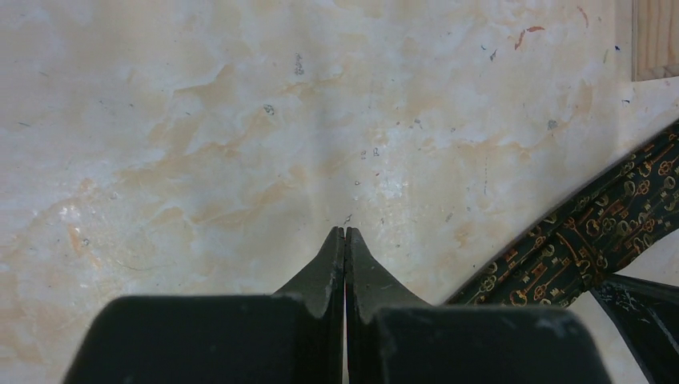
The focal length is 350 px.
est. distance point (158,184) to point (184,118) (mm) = 33
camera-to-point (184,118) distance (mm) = 157
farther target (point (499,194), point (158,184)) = point (499,194)
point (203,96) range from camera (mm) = 158
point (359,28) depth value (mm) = 170
